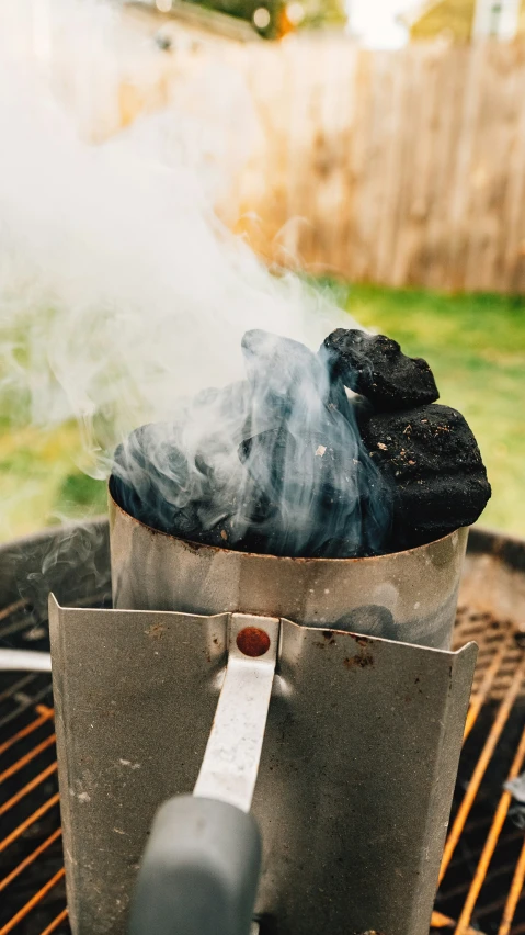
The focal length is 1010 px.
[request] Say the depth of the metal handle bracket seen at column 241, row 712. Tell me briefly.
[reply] Estimated at 18.9 inches.
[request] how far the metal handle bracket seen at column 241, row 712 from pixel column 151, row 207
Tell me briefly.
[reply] Close to 14.8 inches.
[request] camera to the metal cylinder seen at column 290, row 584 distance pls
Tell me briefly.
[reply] Somewhere near 20.0 inches.
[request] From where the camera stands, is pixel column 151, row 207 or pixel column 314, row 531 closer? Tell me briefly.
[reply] pixel column 314, row 531
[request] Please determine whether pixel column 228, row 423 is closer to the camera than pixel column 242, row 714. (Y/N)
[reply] N
